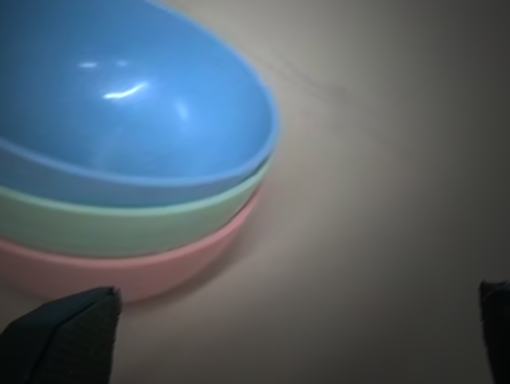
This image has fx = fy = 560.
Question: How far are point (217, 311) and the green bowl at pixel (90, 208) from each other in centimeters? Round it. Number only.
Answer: 9

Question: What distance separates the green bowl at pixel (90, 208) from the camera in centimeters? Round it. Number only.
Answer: 17

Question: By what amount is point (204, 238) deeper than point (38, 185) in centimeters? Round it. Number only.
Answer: 4

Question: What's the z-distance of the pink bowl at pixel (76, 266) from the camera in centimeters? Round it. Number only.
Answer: 18

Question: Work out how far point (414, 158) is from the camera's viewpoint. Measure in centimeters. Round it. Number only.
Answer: 36

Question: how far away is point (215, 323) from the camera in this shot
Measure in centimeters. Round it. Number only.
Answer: 23

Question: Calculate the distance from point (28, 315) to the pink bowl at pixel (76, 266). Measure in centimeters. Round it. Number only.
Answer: 11

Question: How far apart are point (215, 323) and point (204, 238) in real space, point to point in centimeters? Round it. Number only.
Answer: 5

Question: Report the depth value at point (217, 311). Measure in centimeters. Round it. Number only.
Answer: 24

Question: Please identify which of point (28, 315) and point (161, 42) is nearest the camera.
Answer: point (28, 315)

